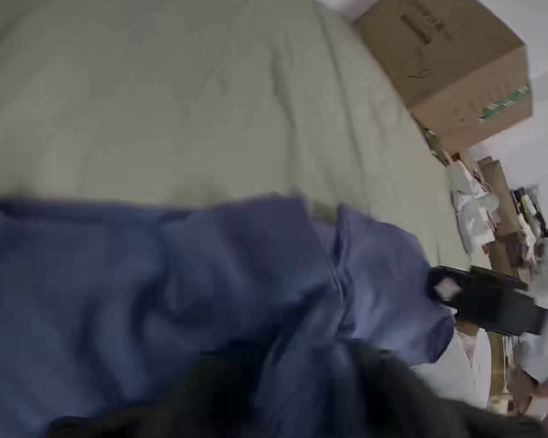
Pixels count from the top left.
Need depth of pixel (231, 52) from the camera. Write numbers in words.
Answer:
two hundred thirty-three millimetres
Is pixel (169, 299) less than 53 millimetres from the camera?
Answer:
nope
I want to know how far pixel (219, 148) is from the camera. Write numbers in words.
Answer:
one hundred eighty millimetres
I'd like the distance from the camera to pixel (245, 163). Write numbers in words.
Answer:
one hundred eighty-nine millimetres
Report the depth value at pixel (197, 170). Write numbers in words.
Answer:
one hundred sixty-three millimetres
Distance to pixel (421, 109) exceeds distance to pixel (167, 94) by how much? Write numbers in words.
Answer:
five hundred twenty-four millimetres
What is the distance between pixel (167, 94) and pixel (421, 109), measured point to point? Write numbers in words.
Answer:
eight hundred twenty-nine millimetres
